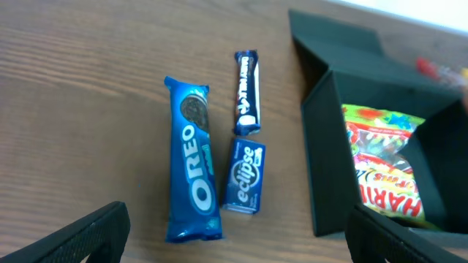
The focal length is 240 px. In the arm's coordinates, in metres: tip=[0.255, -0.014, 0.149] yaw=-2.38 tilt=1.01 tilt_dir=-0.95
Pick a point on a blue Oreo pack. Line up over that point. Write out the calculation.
Blue Oreo pack: at (194, 214)
Spot straight below the gripper: (196, 249)
Error right in the image ≈ -0.008 m
Error up in the image ≈ 0.025 m
Image right, in the arm's axes = (cos(yaw), sin(yaw)) = (cos(-2.38), sin(-2.38)) = (-0.724, -0.690)
Image up, in the arm's axes = (-sin(yaw), cos(yaw)) = (0.690, -0.724)
Move = error right × image right + error up × image up = -0.008 × (-0.724, -0.690) + 0.025 × (0.690, -0.724) = (0.023, -0.013) m
New position = tip + move = (0.255, -0.014) + (0.023, -0.013) = (0.278, -0.027) m
Length of the move = √(0.023² + (-0.013)²) = 0.026 m
Already lined up (within 0.02 m)? 0.026 ≥ 0.02, so no
